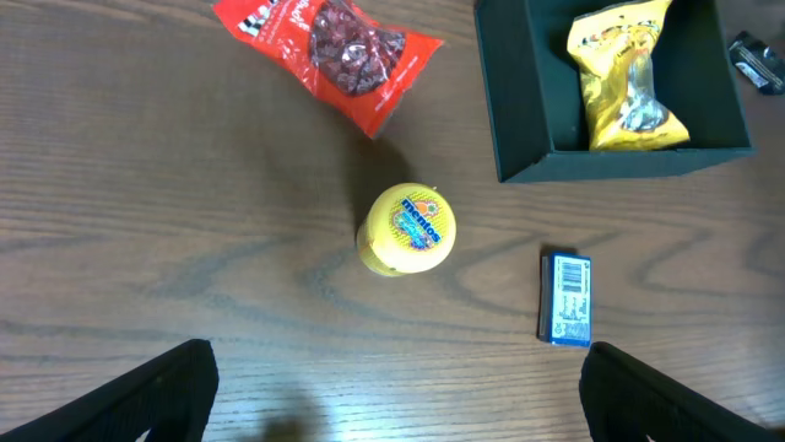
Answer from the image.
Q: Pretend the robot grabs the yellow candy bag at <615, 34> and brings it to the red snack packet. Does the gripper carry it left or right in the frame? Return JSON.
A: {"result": "left"}
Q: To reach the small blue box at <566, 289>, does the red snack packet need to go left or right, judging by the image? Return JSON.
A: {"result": "right"}
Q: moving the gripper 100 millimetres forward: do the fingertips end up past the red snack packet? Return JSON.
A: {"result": false}
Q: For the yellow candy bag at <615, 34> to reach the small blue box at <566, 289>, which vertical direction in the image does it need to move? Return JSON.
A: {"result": "down"}
